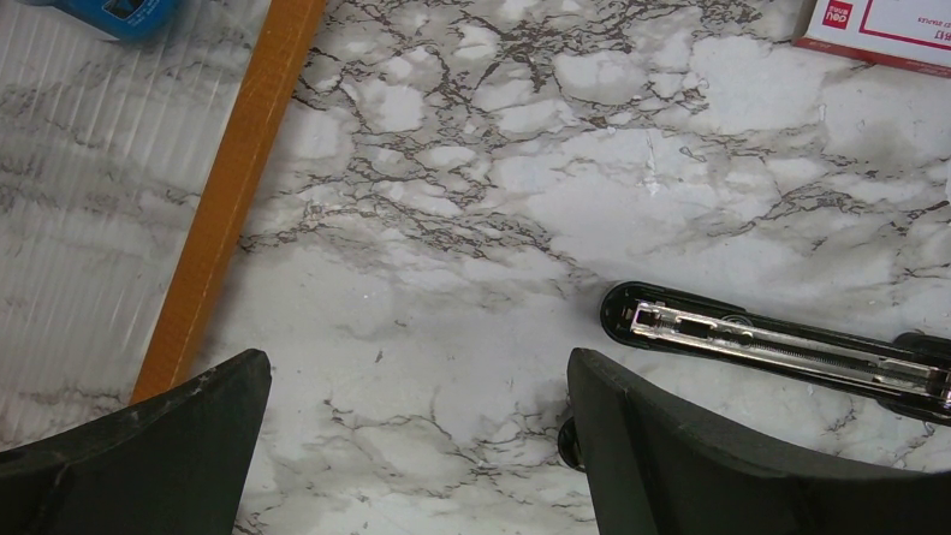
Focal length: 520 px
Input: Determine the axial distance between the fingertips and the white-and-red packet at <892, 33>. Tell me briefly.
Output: Looks like 13.2 cm.
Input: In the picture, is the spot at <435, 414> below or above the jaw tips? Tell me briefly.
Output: In the picture, the spot at <435, 414> is below the jaw tips.
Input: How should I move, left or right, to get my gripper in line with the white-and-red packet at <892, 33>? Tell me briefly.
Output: Right!
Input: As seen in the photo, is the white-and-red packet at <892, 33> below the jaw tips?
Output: No.
